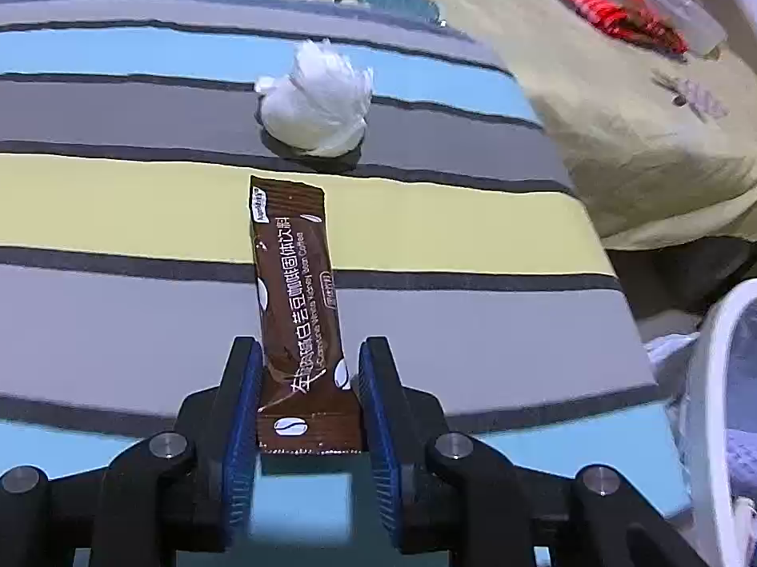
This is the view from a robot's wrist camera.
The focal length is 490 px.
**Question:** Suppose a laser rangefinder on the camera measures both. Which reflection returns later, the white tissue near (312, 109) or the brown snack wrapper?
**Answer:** the white tissue

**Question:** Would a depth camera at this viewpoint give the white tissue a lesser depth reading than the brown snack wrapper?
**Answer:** no

